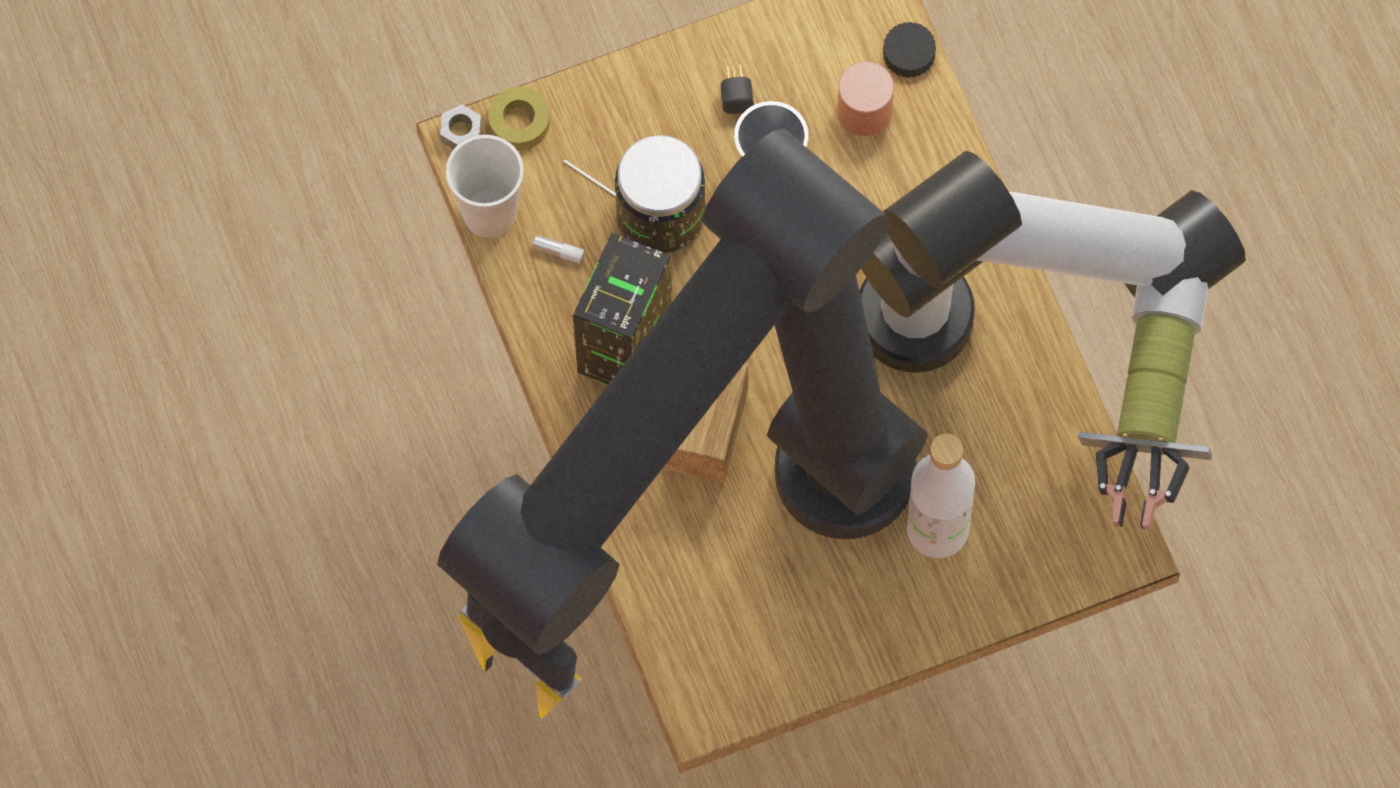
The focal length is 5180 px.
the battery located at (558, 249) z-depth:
512 cm
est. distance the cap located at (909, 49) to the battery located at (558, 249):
41 cm
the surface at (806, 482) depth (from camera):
501 cm
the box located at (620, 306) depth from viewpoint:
494 cm
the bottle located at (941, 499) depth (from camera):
487 cm
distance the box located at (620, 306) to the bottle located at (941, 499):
36 cm
